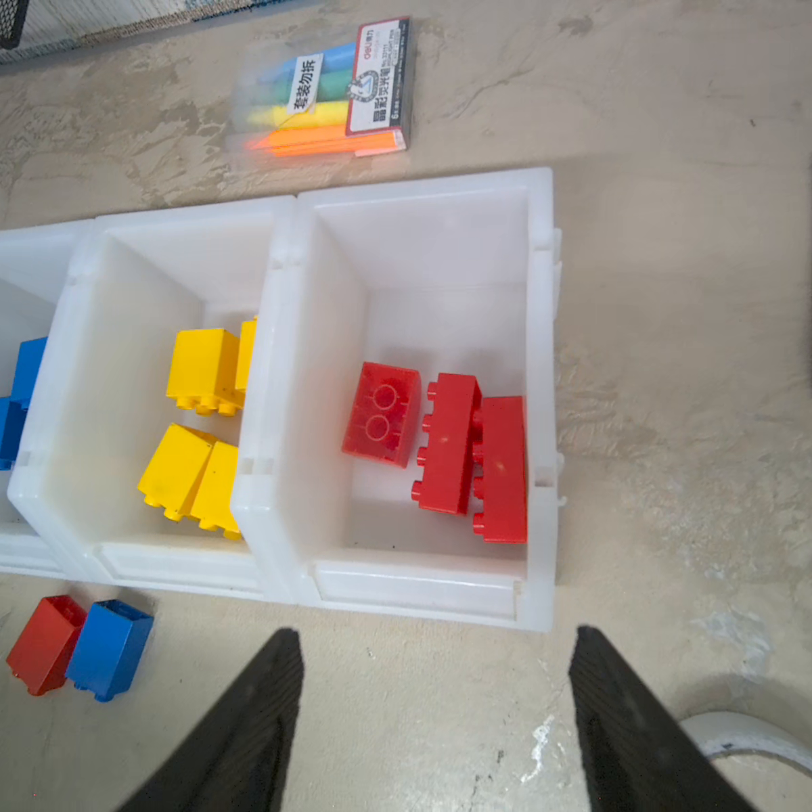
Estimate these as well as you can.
Gripper needs to go left or right to reach the red brick located at 45,643?
A. left
B. right
A
Are the gripper fingertips closer than 50 cm to the blue brick located at 109,648?
A. Yes
B. No
A
what's the forward distance to the red brick located at 45,643 from the fingertips along the gripper's axis
A. 24.5 cm
B. 11.9 cm
B
